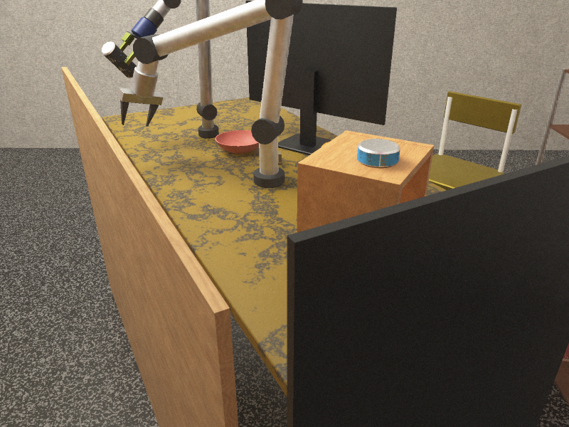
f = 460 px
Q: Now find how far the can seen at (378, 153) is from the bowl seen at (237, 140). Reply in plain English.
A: Measured point to point, the bowl seen at (237, 140) and the can seen at (378, 153) are 3.1 ft apart.
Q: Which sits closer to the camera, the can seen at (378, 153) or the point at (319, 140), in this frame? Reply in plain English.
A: From the camera's viewpoint, the closer of the can seen at (378, 153) and the point at (319, 140) is the can seen at (378, 153).
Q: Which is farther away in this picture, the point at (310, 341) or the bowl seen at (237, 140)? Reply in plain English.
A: Between the point at (310, 341) and the bowl seen at (237, 140), the one lying at greater depth is the bowl seen at (237, 140).
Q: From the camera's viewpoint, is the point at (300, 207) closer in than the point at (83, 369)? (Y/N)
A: Y
